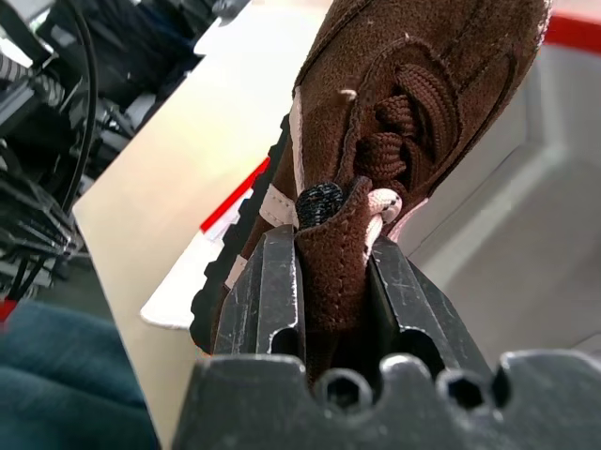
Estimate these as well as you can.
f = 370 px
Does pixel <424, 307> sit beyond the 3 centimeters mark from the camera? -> Yes
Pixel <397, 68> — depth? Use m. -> 0.086 meters
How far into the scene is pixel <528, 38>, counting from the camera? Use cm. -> 8.5 centimeters
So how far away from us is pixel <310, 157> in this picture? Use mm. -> 87 millimeters
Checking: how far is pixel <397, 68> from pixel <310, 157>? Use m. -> 0.029 meters
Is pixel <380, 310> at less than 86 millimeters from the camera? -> Yes
